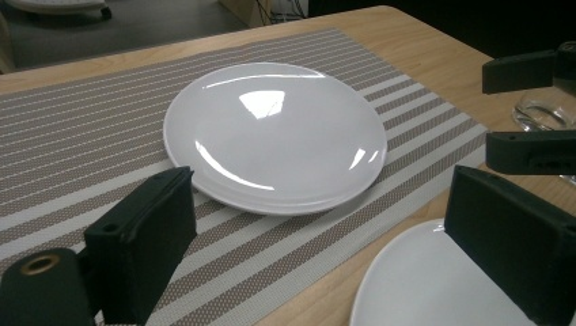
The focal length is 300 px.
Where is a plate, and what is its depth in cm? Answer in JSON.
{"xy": [275, 136], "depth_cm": 28.0}
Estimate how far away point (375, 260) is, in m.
0.18
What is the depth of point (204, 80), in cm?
30.3
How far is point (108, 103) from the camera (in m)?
0.29
